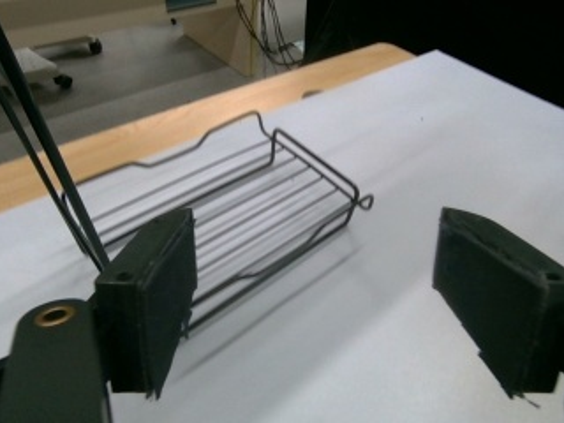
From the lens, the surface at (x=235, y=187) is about 37.2 cm away.
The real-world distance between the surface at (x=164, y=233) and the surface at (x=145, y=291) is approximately 2.0 cm.
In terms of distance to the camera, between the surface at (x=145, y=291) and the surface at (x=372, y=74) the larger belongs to the surface at (x=372, y=74).
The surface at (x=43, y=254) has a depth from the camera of 30.0 cm.
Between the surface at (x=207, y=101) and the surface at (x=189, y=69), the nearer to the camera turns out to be the surface at (x=207, y=101).
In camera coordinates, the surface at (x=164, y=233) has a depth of 8.4 cm.
